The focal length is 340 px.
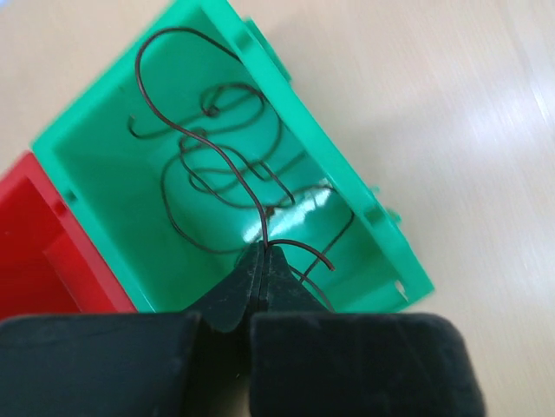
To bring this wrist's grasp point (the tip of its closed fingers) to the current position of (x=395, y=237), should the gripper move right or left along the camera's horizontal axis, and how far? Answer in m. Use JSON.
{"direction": "right", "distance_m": 0.051}

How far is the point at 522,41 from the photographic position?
0.181 m

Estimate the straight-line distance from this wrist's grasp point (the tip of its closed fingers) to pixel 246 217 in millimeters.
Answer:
76

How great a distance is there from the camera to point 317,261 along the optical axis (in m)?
0.214

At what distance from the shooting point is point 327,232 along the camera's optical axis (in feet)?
0.697

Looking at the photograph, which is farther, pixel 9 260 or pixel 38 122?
pixel 38 122

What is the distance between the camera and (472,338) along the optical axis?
0.201 meters

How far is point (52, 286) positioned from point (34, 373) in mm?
255

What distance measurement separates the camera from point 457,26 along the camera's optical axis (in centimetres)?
18.8

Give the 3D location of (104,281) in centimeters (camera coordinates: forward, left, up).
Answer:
(16.5, 8.6, -3.4)

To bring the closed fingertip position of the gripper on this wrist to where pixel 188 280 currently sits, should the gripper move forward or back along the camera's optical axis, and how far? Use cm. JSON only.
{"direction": "forward", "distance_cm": 4.4}

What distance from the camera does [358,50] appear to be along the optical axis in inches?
7.93

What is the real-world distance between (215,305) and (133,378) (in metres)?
0.051

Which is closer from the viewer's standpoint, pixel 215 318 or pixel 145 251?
pixel 215 318

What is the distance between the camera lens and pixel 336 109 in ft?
0.681

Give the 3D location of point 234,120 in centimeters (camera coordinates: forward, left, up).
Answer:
(21.8, 2.9, 6.0)

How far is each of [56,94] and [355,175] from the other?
0.805 ft

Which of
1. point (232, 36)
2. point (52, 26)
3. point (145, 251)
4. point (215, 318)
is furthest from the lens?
point (52, 26)

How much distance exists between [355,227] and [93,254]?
0.476 ft

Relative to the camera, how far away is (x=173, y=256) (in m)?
0.195

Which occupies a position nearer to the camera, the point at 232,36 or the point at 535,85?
the point at 232,36

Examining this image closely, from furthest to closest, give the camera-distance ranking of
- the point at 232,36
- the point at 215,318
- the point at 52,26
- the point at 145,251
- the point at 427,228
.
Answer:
the point at 52,26 > the point at 427,228 > the point at 145,251 > the point at 232,36 > the point at 215,318

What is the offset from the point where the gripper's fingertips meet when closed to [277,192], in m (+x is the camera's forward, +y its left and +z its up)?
(0.067, -0.005, 0.030)

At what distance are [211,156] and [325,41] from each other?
101 millimetres

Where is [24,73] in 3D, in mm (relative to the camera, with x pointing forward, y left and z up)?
(260, 198, 108)

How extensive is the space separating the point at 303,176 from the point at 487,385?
0.167 metres

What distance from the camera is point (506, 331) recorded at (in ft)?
0.644
